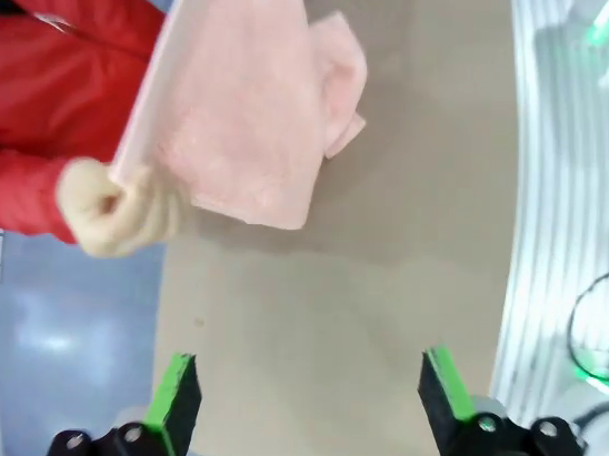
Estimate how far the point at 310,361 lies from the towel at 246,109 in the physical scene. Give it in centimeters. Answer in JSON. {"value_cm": 39.8}
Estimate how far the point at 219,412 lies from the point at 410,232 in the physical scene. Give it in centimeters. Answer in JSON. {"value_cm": 45.8}
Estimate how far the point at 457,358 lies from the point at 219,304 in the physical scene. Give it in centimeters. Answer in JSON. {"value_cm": 40.4}
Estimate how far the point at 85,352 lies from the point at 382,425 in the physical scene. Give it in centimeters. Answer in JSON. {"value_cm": 208.7}
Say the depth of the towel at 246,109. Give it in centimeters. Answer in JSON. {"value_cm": 40.9}
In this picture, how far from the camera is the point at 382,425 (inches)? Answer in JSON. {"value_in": 21.9}
